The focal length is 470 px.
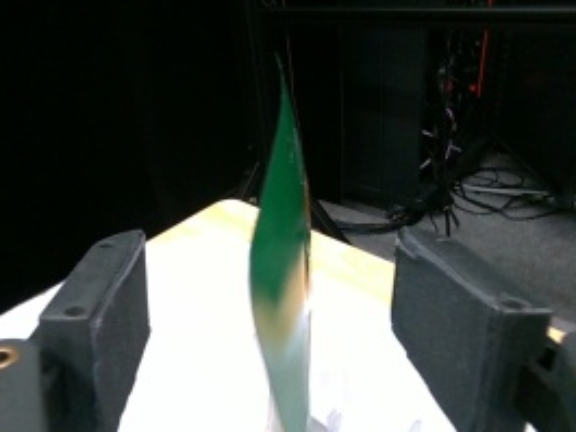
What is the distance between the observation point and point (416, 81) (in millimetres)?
1505

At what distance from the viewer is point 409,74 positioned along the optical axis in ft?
4.934

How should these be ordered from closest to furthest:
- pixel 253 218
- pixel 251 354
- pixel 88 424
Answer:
pixel 88 424 < pixel 251 354 < pixel 253 218

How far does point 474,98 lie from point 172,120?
1.236 m

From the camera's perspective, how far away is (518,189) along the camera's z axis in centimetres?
183.1

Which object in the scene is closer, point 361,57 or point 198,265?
point 198,265

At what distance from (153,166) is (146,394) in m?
0.990

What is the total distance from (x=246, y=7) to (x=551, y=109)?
103.9 cm

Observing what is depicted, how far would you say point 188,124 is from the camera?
1301 mm

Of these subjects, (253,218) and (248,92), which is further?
(248,92)

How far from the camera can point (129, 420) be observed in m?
0.319

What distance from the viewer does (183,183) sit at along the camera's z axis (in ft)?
4.429

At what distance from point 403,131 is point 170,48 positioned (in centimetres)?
80.4

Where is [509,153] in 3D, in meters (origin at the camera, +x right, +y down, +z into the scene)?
(0.836, -0.239, 1.916)

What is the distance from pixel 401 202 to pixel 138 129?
38.04 inches

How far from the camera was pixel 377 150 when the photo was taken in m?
1.689

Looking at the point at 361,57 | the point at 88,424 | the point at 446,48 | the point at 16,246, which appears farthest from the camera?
the point at 446,48

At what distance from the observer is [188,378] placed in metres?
0.348

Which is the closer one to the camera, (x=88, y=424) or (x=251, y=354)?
(x=88, y=424)

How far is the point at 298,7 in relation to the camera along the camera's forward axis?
1250mm

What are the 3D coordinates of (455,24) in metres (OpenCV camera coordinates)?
(0.328, -0.380, 0.992)

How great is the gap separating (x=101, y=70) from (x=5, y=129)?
256 millimetres

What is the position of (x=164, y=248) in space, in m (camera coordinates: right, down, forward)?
(-0.137, 0.036, 0.507)
